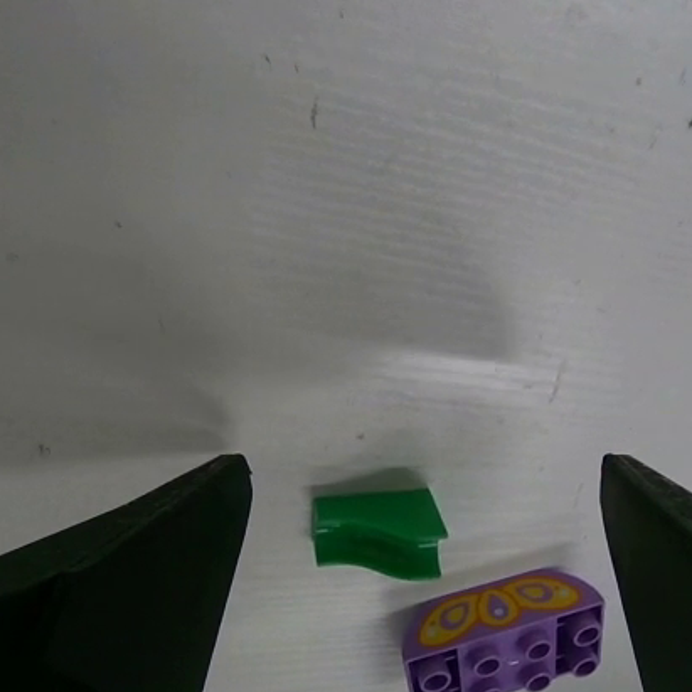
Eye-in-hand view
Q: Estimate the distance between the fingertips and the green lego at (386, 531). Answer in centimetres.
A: approximately 2.7 centimetres
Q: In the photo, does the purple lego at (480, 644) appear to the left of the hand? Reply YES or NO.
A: NO
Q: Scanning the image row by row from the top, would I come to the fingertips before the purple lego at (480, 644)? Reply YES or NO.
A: YES
